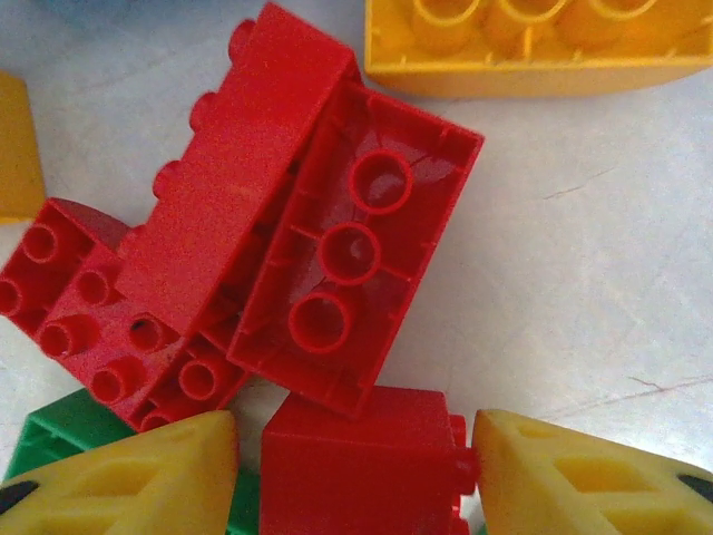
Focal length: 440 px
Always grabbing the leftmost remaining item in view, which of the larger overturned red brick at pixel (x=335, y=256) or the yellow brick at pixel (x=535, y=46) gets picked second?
the yellow brick
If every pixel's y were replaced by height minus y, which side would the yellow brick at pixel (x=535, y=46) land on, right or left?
right
